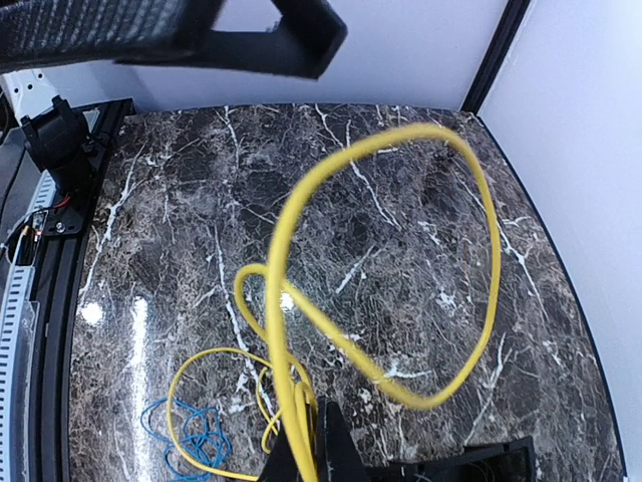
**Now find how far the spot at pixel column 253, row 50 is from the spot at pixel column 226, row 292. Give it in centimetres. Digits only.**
32.5

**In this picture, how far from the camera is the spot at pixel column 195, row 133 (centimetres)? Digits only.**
52.1

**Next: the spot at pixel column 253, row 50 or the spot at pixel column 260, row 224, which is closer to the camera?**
spot at pixel column 253, row 50

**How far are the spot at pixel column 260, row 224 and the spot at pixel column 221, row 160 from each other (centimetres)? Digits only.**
13.4

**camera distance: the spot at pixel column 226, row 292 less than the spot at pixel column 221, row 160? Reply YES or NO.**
YES

